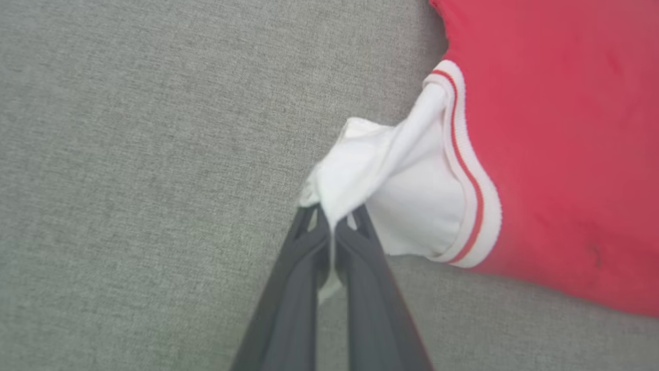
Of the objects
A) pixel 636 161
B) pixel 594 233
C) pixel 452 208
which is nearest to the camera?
pixel 452 208

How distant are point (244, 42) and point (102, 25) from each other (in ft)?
0.260

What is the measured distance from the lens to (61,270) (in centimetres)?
14.8

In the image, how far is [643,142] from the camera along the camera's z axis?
0.222 m

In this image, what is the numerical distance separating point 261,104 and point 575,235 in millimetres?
195

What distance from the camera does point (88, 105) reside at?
6.57 inches

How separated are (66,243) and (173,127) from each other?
70 mm

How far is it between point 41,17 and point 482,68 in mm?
268

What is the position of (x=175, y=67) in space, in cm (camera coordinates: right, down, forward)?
(-8.5, -6.5, 18.0)

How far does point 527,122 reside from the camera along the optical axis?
8.15 inches

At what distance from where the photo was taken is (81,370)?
14.1 cm

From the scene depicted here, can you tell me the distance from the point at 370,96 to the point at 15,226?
0.185m

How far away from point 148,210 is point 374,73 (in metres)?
0.144

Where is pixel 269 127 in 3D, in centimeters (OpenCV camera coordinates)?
(-3.2, -3.1, 17.7)

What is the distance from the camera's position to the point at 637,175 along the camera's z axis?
0.210 metres

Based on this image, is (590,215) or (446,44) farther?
(446,44)

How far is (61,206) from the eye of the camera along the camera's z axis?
0.504ft

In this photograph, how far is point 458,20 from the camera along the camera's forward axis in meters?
0.219

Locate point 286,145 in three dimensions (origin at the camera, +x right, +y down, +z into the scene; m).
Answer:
(-0.023, -0.021, 0.175)

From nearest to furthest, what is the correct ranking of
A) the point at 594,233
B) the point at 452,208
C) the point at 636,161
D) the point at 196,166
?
the point at 452,208 < the point at 196,166 < the point at 594,233 < the point at 636,161

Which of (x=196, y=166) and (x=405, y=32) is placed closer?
(x=196, y=166)

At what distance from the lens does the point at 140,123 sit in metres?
0.168

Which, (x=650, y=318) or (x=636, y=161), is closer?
(x=650, y=318)
